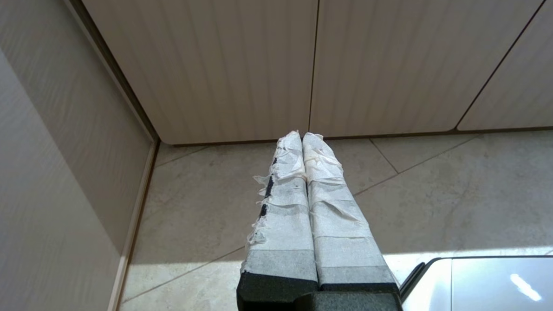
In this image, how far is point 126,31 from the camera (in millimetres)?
578

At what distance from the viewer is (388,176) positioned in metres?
0.854

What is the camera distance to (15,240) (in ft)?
1.396

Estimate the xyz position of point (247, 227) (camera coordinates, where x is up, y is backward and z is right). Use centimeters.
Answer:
(-18.9, -78.4, -7.7)

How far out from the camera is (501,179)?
831 mm

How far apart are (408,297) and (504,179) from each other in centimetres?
59.1

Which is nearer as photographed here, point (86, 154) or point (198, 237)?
point (86, 154)

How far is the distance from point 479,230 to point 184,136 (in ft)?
2.679

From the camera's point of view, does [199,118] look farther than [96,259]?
Yes

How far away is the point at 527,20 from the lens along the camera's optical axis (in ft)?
1.952

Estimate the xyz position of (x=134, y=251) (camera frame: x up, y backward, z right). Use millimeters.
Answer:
(-241, -746, -356)

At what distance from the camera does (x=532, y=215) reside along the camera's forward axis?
30.19 inches

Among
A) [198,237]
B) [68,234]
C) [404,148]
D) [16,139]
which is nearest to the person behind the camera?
[16,139]

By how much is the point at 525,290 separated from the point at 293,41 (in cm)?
57.7

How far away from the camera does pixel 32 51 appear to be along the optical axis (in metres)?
0.474

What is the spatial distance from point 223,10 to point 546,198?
929mm

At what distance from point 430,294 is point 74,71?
0.729 metres

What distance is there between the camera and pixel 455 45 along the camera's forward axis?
0.638 metres

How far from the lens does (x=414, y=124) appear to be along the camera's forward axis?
0.858 metres

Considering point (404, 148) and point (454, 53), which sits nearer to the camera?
point (454, 53)

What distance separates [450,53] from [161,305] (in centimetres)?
85.1

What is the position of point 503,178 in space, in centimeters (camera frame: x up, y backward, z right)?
(-6.4, -83.4, 63.4)

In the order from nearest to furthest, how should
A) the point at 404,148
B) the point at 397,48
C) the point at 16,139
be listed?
the point at 16,139, the point at 397,48, the point at 404,148
